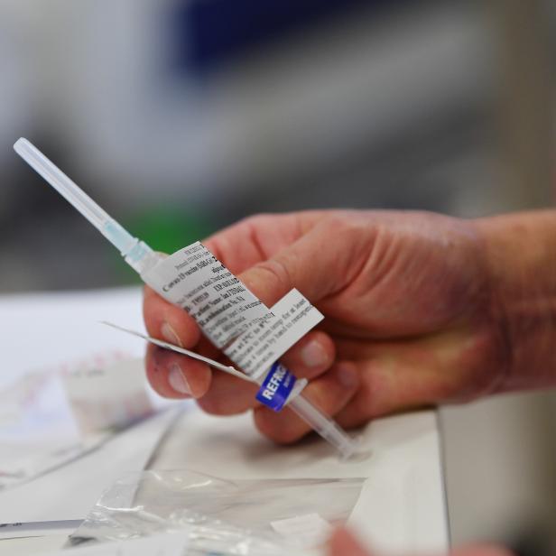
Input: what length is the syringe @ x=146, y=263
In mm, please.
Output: Somewhere around 141 millimeters.
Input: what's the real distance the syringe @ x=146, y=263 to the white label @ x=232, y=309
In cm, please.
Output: Straight line: 3.0 centimeters.
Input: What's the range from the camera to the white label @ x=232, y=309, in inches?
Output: Estimated at 13.7 inches.
